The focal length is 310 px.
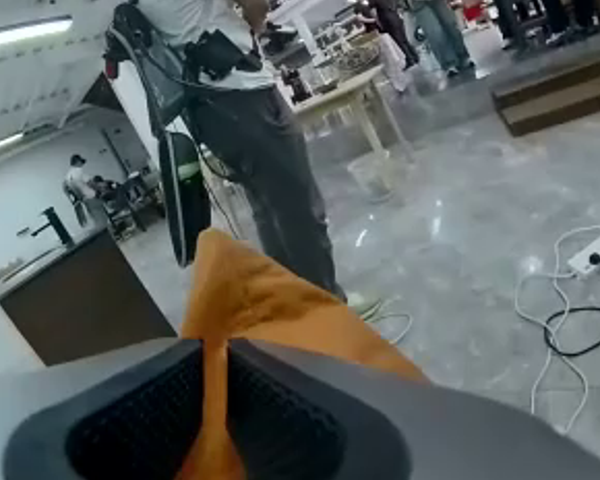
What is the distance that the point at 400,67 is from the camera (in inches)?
123.25

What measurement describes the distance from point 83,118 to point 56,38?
1536 mm

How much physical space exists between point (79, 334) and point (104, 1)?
12.036 ft

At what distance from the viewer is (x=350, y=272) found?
5.047ft

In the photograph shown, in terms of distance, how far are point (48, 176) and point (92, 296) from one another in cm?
409.7

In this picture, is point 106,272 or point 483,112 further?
point 483,112

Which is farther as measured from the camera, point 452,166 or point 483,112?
point 483,112

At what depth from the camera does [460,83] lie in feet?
7.665

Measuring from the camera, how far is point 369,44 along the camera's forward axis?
2.891m

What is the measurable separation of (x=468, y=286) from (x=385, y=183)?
3.060 feet

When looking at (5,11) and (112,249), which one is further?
(5,11)

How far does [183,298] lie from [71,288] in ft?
3.738

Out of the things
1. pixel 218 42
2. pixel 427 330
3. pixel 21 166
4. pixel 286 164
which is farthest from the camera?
pixel 21 166

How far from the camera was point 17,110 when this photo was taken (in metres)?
3.081

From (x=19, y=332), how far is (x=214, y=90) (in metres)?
0.991

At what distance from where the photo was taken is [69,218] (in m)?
3.790

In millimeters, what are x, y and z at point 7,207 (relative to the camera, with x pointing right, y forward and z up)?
(-4206, 3259, 312)

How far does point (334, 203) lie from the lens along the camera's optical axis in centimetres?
230.6

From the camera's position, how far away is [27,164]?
11.142 ft

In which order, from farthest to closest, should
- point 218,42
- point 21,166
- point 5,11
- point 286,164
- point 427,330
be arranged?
point 21,166 > point 5,11 > point 427,330 > point 286,164 > point 218,42

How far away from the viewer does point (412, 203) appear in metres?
1.809

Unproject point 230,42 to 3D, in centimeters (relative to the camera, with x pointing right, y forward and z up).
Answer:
(-17.1, 74.6, 54.9)

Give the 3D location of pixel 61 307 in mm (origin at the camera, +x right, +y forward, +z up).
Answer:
(-781, 856, -262)
